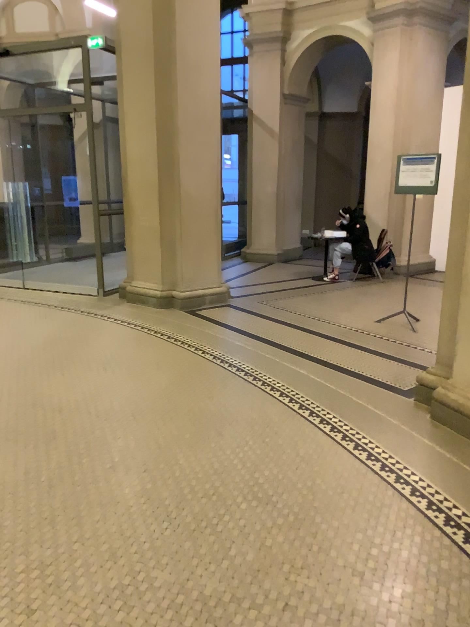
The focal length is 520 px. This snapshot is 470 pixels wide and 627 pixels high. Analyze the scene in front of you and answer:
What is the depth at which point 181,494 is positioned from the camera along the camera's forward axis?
258cm

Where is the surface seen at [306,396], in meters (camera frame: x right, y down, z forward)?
(0.53, 0.66, 3.79)

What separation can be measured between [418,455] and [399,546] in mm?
848

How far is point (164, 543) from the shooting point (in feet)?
7.32

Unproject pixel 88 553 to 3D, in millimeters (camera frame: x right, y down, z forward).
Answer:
(-607, 1027, 2158)

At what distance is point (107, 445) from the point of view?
3.05 metres

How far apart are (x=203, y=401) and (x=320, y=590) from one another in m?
1.86

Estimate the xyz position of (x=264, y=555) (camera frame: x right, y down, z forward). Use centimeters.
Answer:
(13, 104, 216)

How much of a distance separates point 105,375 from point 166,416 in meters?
0.95

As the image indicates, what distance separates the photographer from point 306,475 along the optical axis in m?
2.77

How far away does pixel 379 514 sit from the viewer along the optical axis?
243 centimetres

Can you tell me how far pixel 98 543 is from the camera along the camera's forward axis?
7.28ft

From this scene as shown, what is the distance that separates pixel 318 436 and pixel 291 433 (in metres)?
0.17

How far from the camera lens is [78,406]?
3.58m

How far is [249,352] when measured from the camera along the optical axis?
4746 mm

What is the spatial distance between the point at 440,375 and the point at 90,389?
251cm

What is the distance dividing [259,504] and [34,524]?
40.9 inches

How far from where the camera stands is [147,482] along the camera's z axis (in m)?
2.68
